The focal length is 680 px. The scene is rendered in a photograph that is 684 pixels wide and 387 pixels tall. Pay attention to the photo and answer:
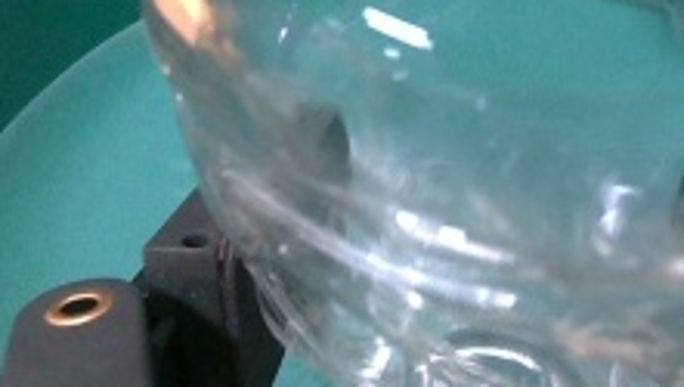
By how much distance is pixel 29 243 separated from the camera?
204mm

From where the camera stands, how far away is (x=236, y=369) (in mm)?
76

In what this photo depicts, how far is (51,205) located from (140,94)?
4.6cm

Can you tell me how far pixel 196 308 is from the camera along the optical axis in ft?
0.246

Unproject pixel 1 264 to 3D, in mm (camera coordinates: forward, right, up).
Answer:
(200, -90, -18)

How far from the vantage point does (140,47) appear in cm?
24.5

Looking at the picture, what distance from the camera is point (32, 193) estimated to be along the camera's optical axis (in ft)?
0.700

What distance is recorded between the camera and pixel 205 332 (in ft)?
0.247

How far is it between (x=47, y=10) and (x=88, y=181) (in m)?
0.056

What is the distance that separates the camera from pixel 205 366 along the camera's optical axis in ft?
0.250

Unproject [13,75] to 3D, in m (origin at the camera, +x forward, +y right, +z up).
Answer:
(0.222, -0.099, 0.037)

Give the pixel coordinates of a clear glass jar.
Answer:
(571, 221)

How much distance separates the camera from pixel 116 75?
23.9 cm
